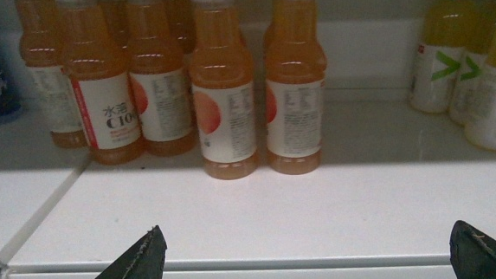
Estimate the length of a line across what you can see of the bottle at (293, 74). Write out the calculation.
Physical size ~ 5.8 cm
Edge pixels: (267, 74), (324, 74)
Size in the image = 324 - 267 = 57 px
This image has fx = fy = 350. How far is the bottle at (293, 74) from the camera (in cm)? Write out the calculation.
Distance from the camera = focal length * physical size / size in the image = 350 * 5.8 / 57 = 35.6 cm
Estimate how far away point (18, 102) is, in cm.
54.7
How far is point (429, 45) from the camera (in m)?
0.484
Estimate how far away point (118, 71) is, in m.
0.371
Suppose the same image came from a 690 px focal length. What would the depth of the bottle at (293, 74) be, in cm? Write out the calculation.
Distance from the camera = focal length * physical size / size in the image = 690 * 5.8 / 57 = 70.2 cm
